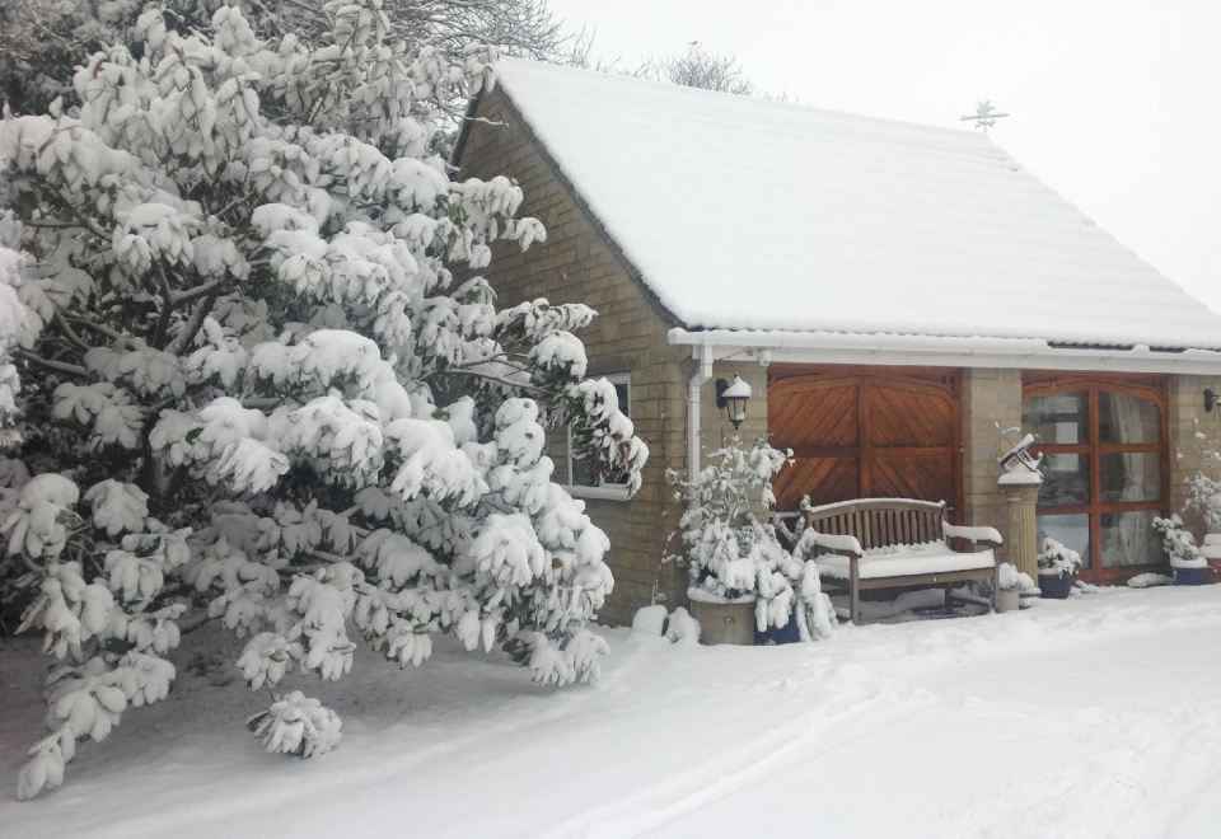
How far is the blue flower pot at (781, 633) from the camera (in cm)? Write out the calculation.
Endpoints: (754, 640), (799, 629)
Physical size ≈ 38.0 cm
Size in pixels = √((799 − 754)² + (640 − 629)²) = 46 px
Focal length ≈ 1010 px
Distance = focal length × physical size / size in pixels = 1010 × 38.0 / 46 = 834.3 cm
